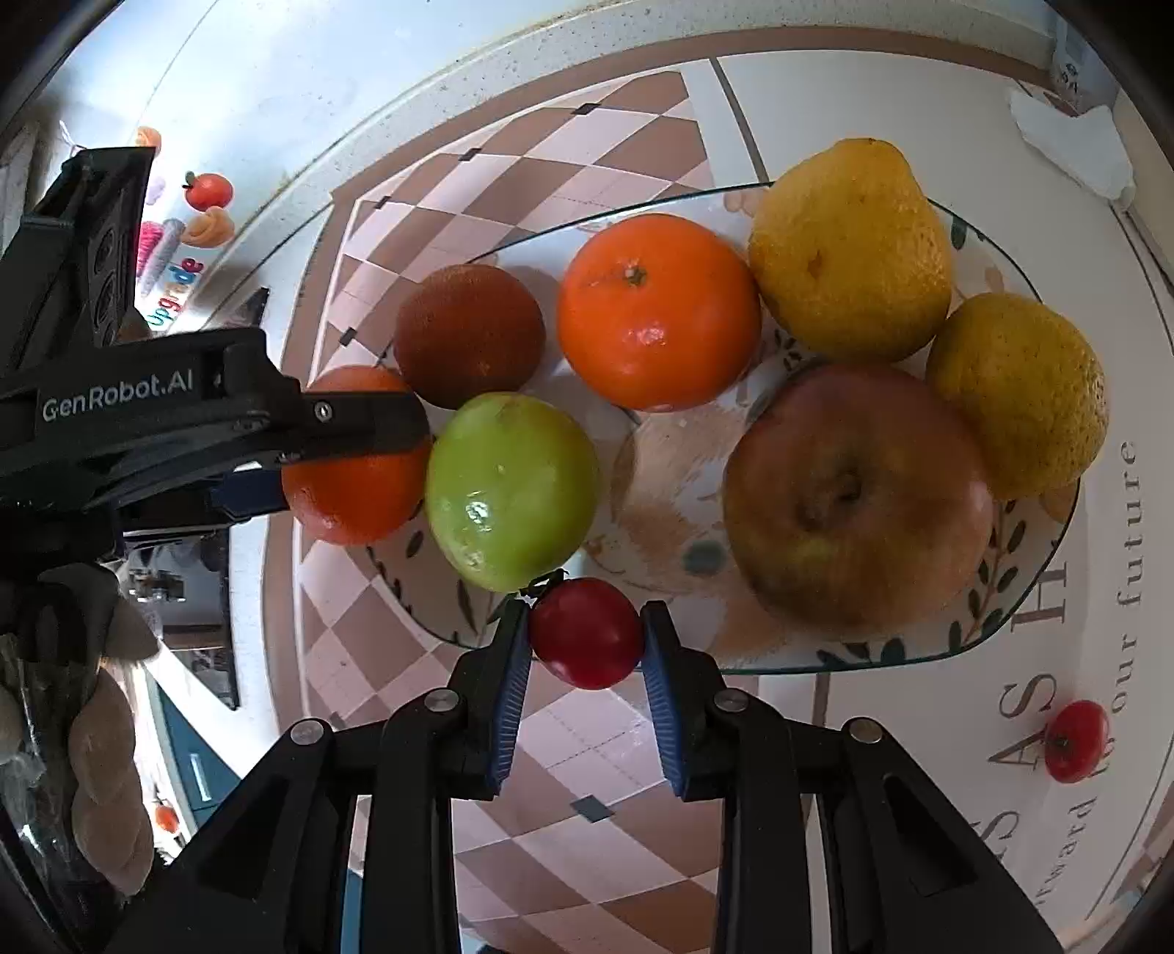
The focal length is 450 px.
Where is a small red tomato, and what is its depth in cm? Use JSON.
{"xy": [585, 627], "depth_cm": 10.6}
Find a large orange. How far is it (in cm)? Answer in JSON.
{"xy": [658, 303], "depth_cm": 10.6}
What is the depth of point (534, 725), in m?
0.166
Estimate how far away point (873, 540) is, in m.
0.072
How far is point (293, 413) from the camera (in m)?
0.085
